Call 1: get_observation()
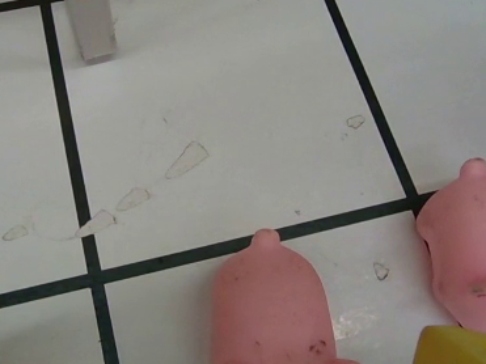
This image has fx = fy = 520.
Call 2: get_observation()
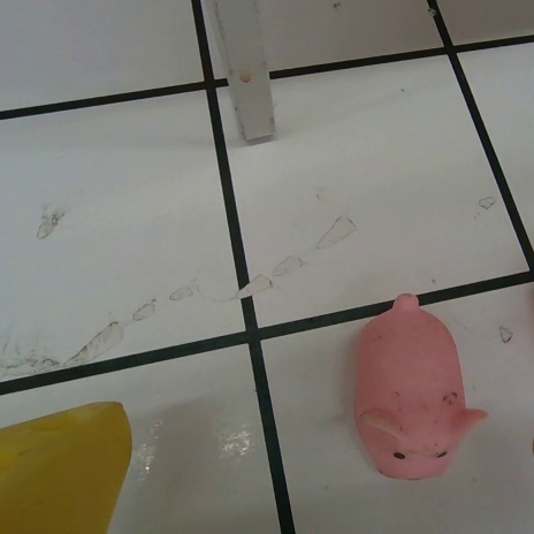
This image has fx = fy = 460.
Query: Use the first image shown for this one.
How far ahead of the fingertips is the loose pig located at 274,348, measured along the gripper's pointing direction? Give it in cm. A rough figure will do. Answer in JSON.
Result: {"result_cm": 2}
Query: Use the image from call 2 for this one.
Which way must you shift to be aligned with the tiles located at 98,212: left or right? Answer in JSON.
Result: {"result": "left"}
